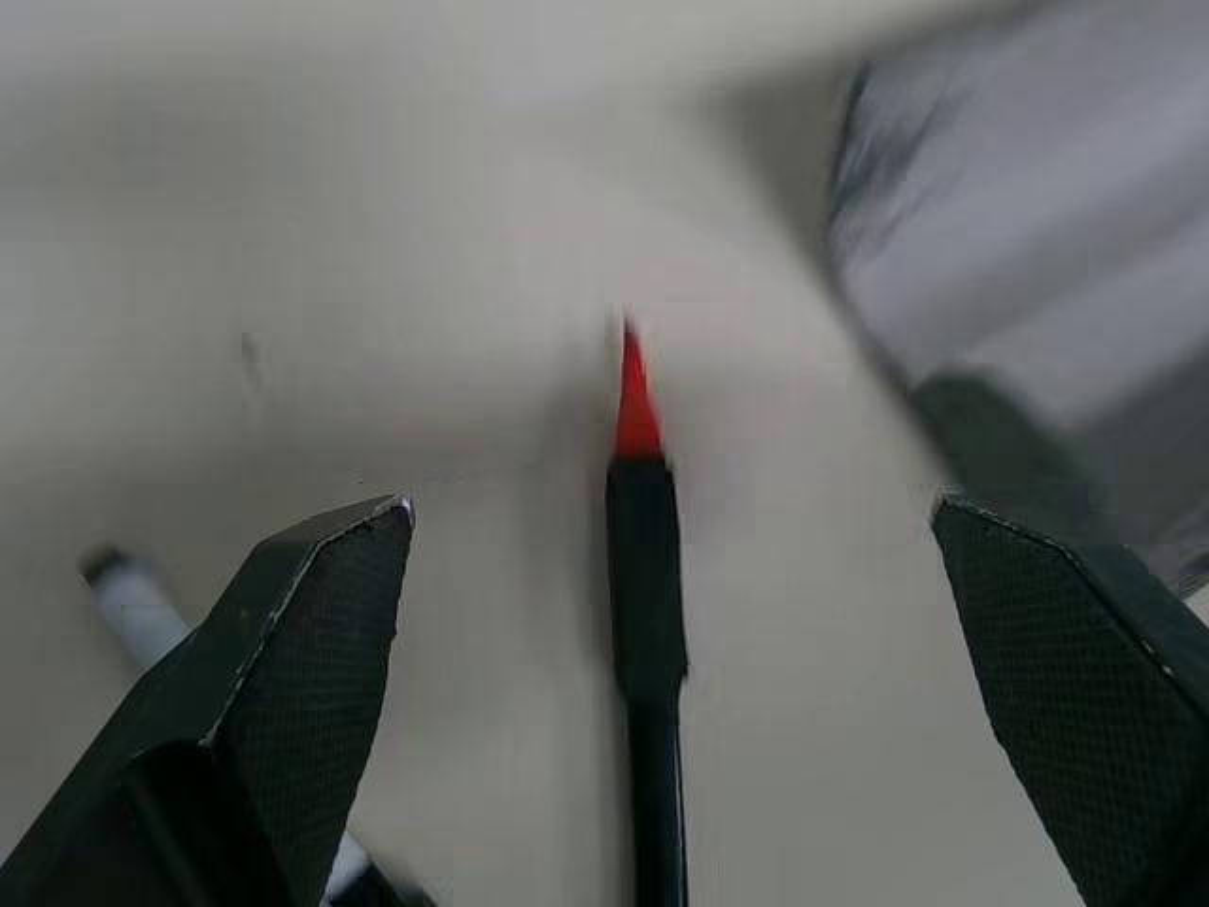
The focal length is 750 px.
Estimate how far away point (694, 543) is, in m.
0.152
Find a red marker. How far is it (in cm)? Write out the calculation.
Location: (639, 492)
Opposite edges: (613, 617), (681, 613)
Apparent size = sqrt((681 - 613)**2 + (617 - 613)**2) = 68 px
Actual size ~ 1.3 cm
Depth = focal length * actual size / apparent size = 750 * 1.3 / 68 = 14.3 cm
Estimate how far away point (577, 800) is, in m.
0.139
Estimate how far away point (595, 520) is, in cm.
15.1
